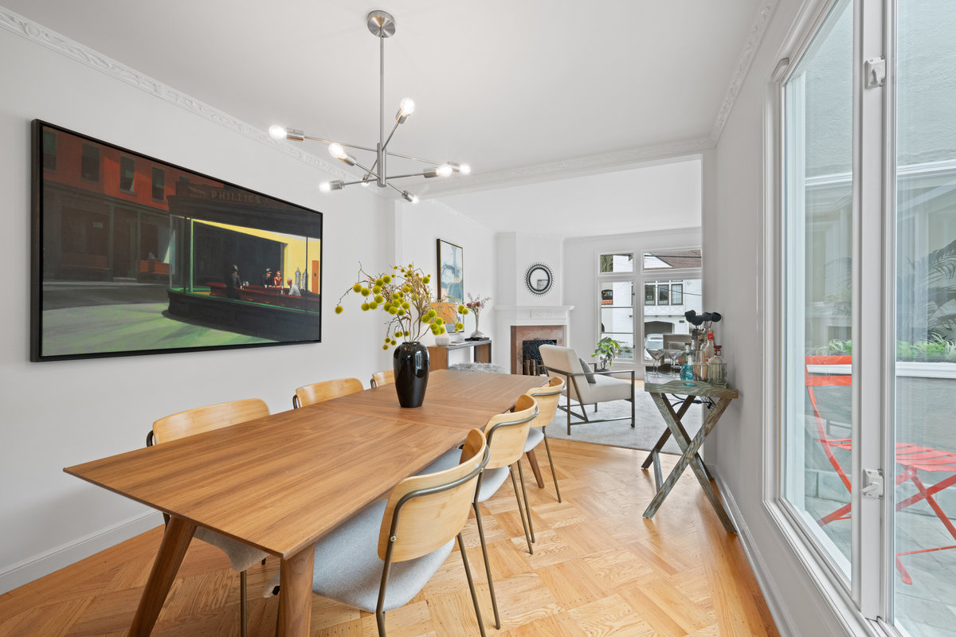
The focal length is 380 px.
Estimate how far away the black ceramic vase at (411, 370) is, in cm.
184.1
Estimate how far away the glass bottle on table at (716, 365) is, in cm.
225.4
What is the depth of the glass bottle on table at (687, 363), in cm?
230.9
